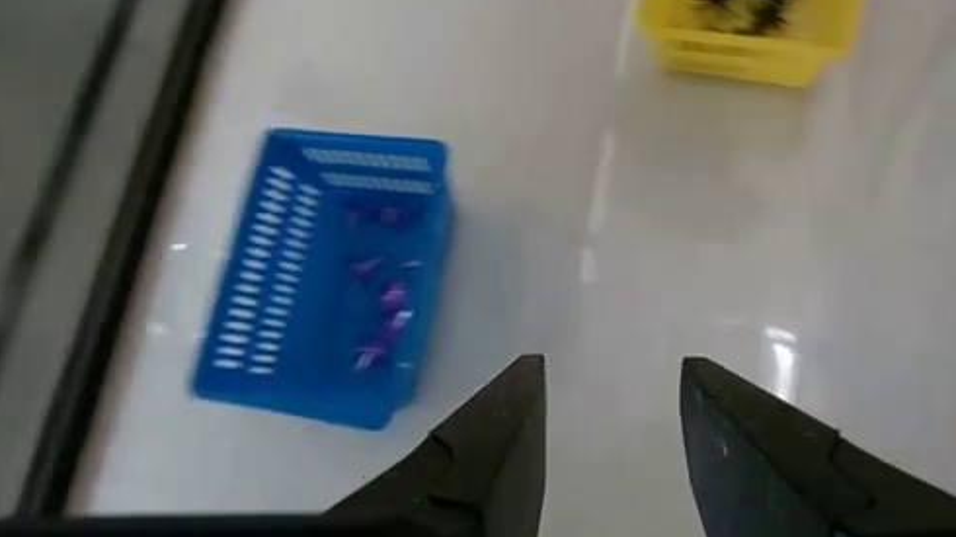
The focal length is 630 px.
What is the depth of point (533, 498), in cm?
8.8
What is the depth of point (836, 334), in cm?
33.8
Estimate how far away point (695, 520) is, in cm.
32.5
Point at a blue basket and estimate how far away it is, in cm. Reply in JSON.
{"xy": [328, 278], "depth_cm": 38.7}
